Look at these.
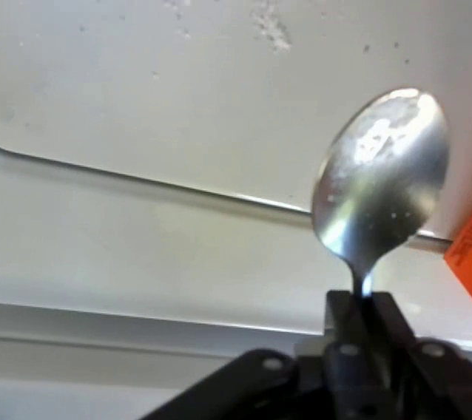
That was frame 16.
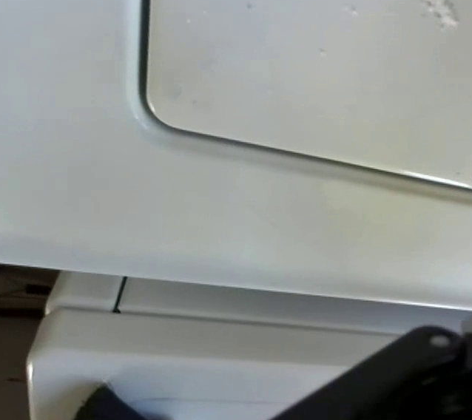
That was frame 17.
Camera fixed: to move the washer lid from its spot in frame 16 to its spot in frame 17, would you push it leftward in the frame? no
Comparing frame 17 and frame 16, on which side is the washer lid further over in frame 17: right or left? right
